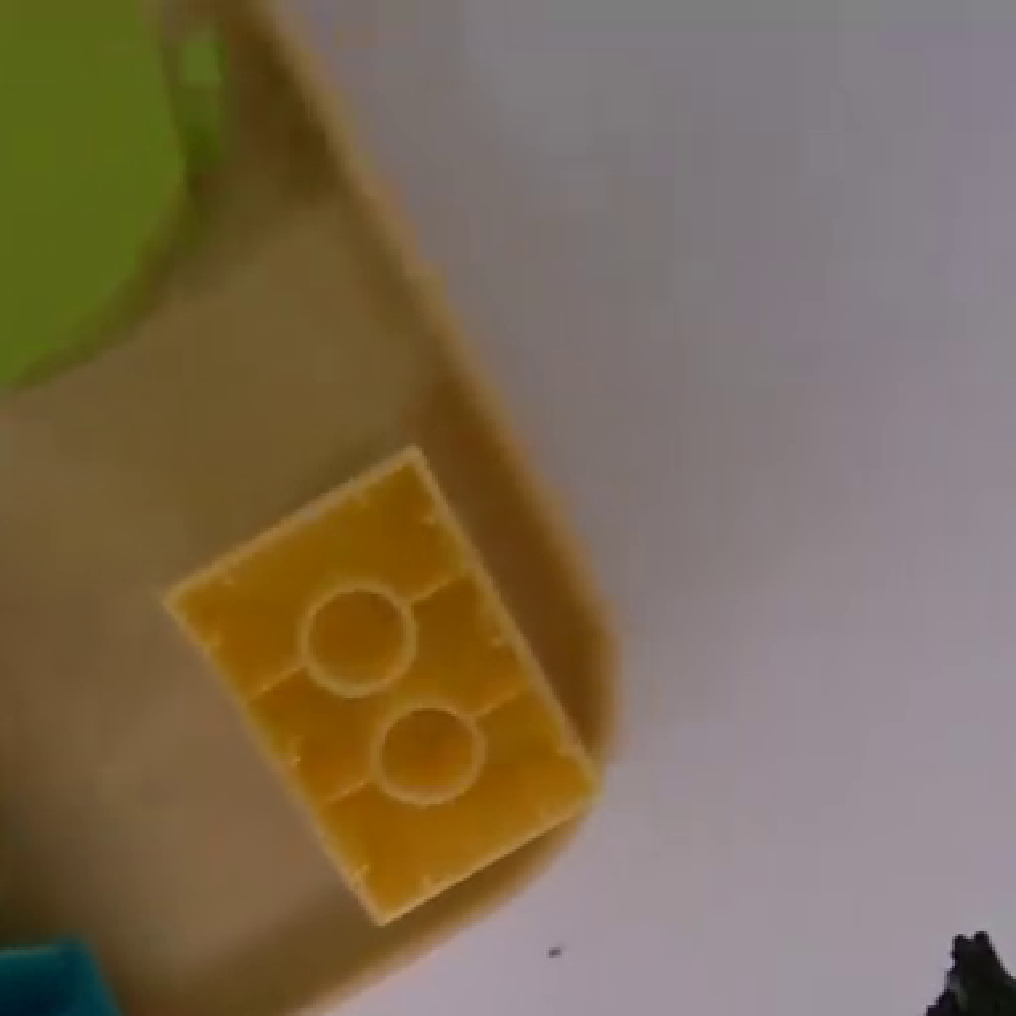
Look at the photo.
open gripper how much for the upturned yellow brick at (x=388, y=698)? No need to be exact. 3 centimeters
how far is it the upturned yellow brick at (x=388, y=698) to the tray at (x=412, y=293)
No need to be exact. approx 5 centimeters
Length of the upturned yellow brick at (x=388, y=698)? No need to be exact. around 5 centimeters
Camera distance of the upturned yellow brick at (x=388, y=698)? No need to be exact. 12 centimeters or so.
